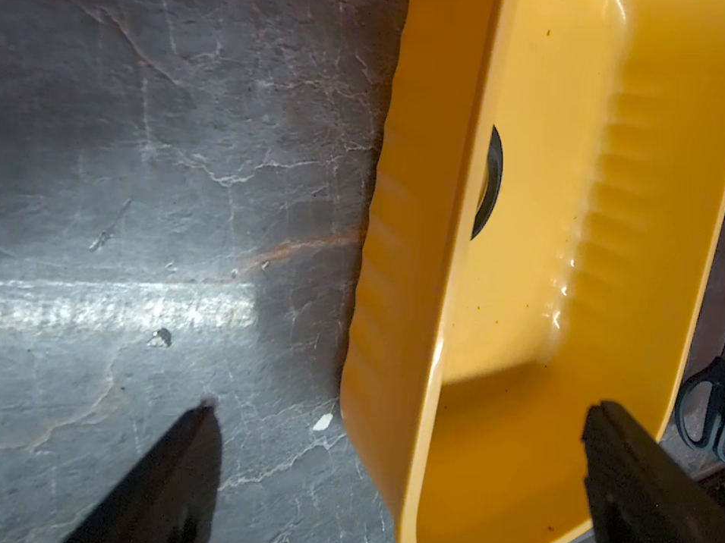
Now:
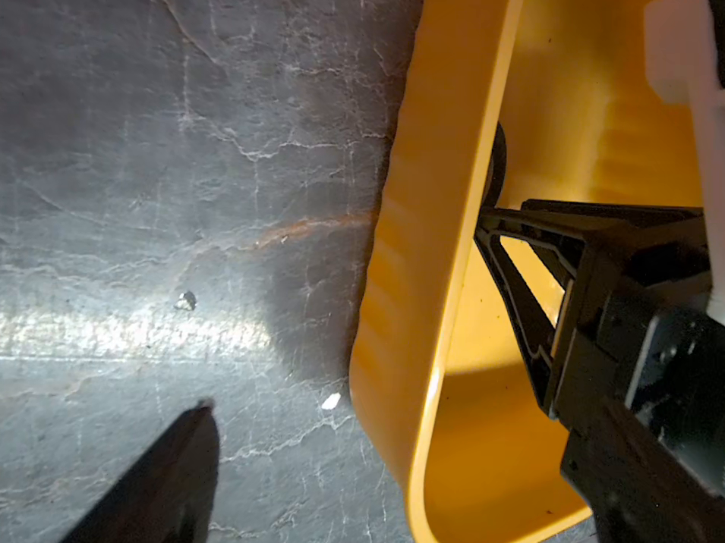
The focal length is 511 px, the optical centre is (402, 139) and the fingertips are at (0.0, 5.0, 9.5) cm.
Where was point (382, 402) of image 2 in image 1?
[369, 424]
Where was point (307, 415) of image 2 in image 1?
[297, 438]
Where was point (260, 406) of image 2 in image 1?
[247, 435]
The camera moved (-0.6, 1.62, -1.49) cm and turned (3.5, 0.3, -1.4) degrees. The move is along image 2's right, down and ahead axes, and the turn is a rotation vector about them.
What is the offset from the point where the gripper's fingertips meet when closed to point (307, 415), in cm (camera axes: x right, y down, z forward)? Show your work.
Same point in image 1: (297, 438)
Lens distortion: small
Corrected for the turn = (297, 438) rotated by (-3.5, -0.3, 1.4) degrees = (282, 479)
Shift in y = 479 − 415 = 64 px
Pixels from centre = 479 − 139 = 340 px
Depth = (focal length × move down − pixels from centre × move ahead) ÷ shift = (511 × 1.62 − 340 × (-1.49)) ÷ 64 = (827.82 − (-506.6)) ÷ 64 = 1334.42 ÷ 64 = 20.9 cm
Right of the camera ≈ -3.9 cm
Down from the camera ≈ 10.6 cm
Offset = (right, down, depth) − fingertips = (-3.9, 10.6, 20.9) − (0.0, 5.0, 9.5) = (-3.9, 5.6, 11.4) cm
Would closing now pinch that exact spot? no
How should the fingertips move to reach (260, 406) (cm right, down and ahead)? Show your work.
Same point in image 1: (247, 435)
Lens distortion: small
Corrected for the turn = (247, 435) rotated by (-3.5, -0.3, 1.4) degrees = (230, 475)
Shift in y = 475 − 406 = 69 px
Pixels from centre = 475 − 139 = 336 px
Depth = (focal length × move down − pixels from centre × move ahead) ÷ shift = (511 × 1.62 − 336 × (-1.49)) ÷ 69 = (827.82 − (-500.64)) ÷ 69 = 1328.46 ÷ 69 = 19.3 cm
Right of the camera ≈ -5.4 cm
Down from the camera ≈ 9.5 cm
Offset = (right, down, depth) − fingertips = (-5.4, 9.5, 19.3) − (0.0, 5.0, 9.5) = (-5.4, 4.5, 9.8) cm
Would closing now pinch that exact spot? no
